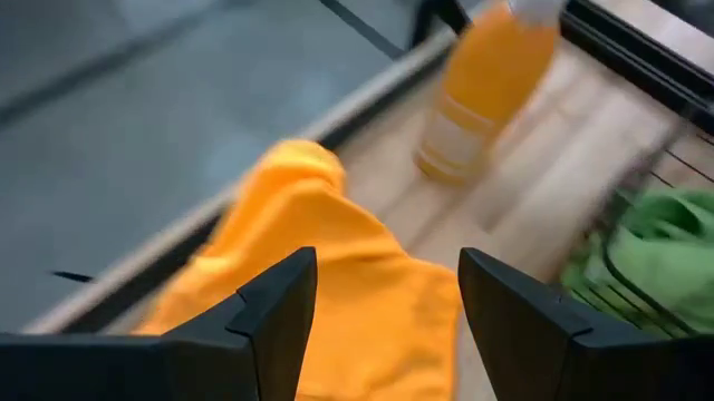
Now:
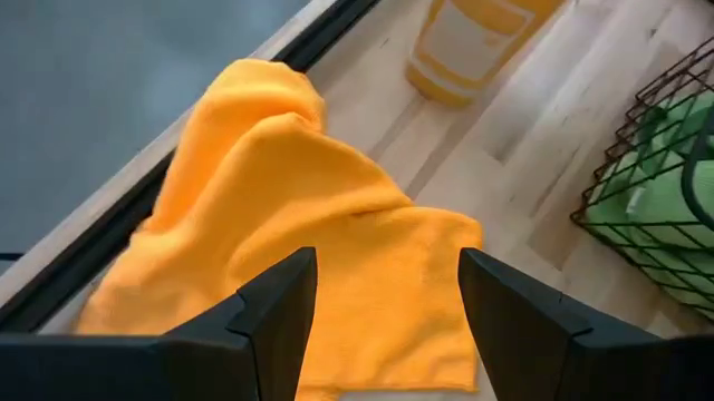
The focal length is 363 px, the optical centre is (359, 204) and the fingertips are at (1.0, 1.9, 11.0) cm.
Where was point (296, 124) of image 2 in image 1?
[322, 187]
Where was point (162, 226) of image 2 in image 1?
[217, 252]
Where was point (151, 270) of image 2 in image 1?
[205, 283]
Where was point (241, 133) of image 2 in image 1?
[282, 190]
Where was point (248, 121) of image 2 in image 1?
[288, 182]
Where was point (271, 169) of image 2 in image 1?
[301, 218]
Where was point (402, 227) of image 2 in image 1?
[397, 274]
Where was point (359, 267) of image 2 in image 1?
[360, 301]
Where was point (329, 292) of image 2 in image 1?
[333, 319]
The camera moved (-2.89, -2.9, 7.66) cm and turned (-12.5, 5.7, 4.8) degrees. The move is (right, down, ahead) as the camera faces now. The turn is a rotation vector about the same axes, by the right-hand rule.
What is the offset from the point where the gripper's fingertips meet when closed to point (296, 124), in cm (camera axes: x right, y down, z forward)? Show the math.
Match in image 1: (322, 187)
Lens distortion: small
Without the rotation = (322, 187) rotated by (12.5, -5.7, -4.8) degrees = (278, 110)
Parallax in x = 278 - 296 = -18 px
Pixels from centre = 278 - 359 = -81 px
Depth = (focal length · move right - pixels from centre · move ahead) / parallax = (363 · (-2.89) - (-81) · 7.66) / (-18) = (-1049.07 - (-620.46)) / (-18) = -428.61 / (-18) = 23.8 cm
Right of the camera = (x - centre x) · depth / focal length = (296 - 359) · 23.8 / 363 = -4.1 cm
Down from the camera = (y - centre y) · depth / focal length = (124 - 204) · 23.8 / 363 = -5.2 cm
Offset = (right, down, depth) - fingertips = (-4.1, -5.2, 23.8) - (1.0, 1.9, 11.0) = (-5.1, -7.1, 12.8) cm
Would closing now pinch that exact spot? no
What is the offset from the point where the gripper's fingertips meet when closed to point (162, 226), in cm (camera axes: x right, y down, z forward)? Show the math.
Match in image 1: (217, 252)
Lens distortion: small
Without the rotation = (217, 252) rotated by (12.5, -5.7, -4.8) degrees = (176, 187)
Parallax in y = 187 - 226 = -39 px
Pixels from centre = 187 - 204 = -17 px
Depth = (focal length · move down - pixels from centre · move ahead) / parallax = (363 · (-2.9) - (-17) · 7.66) / (-39) = (-1052.7 - (-130.22)) / (-39) = -922.48 / (-39) = 23.7 cm
Right of the camera ≈ -13.1 cm
Down from the camera ≈ 1.4 cm
Offset = (right, down, depth) - fingertips = (-13.1, 1.4, 23.7) - (1.0, 1.9, 11.0) = (-14.1, -0.5, 12.7) cm
Would closing now pinch that exact spot? no
